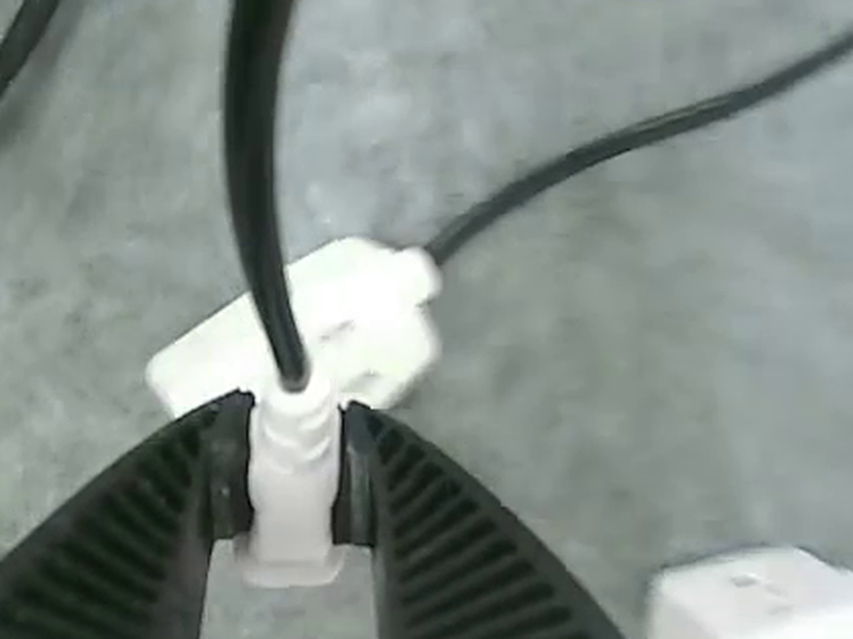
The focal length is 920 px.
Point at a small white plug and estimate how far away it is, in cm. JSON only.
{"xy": [294, 436], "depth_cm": 11.8}
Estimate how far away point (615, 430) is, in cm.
21.9
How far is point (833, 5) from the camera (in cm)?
21.8
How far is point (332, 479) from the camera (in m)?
0.122
